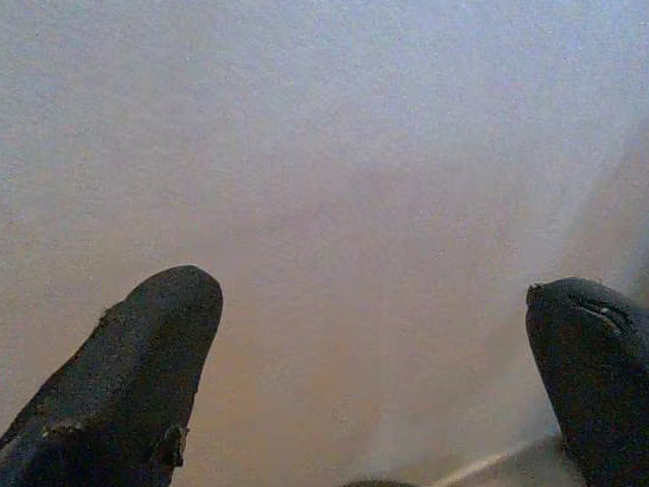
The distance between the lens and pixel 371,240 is 30.0 cm.
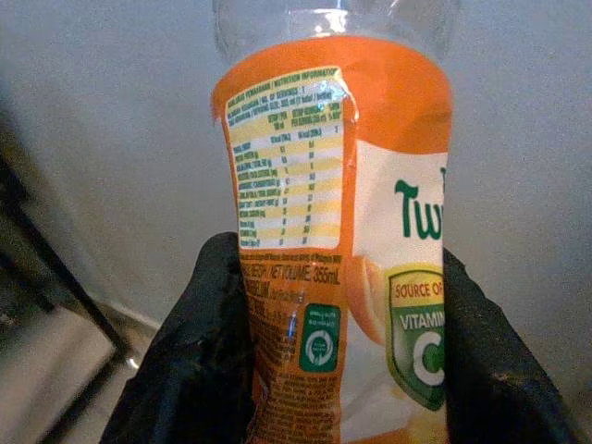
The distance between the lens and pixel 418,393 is 6.3 cm.
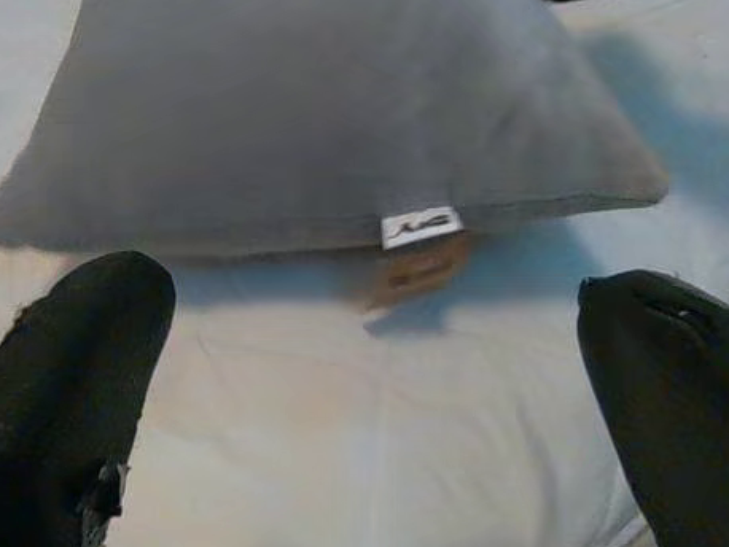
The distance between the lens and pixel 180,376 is 30.0 cm.
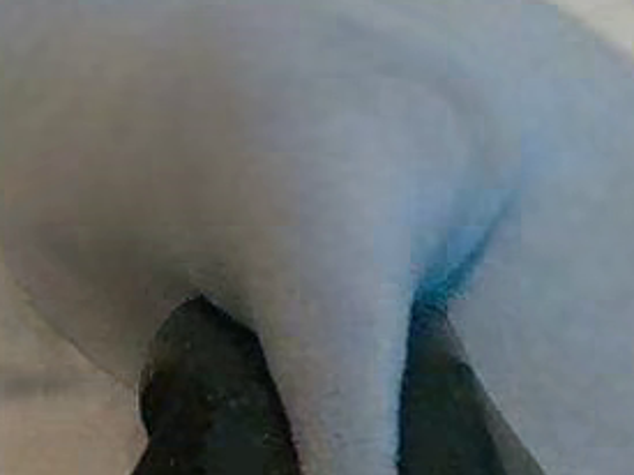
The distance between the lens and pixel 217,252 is 8.1 cm.
